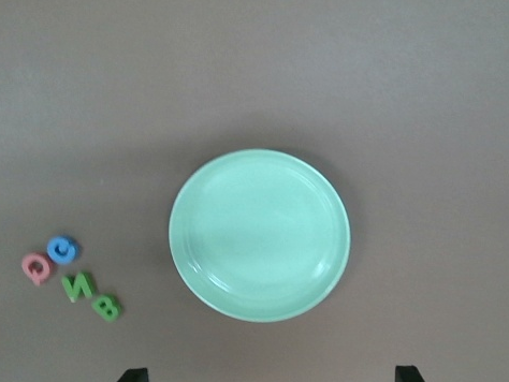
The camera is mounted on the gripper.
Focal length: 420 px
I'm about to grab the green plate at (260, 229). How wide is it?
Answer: 196 mm, roughly.
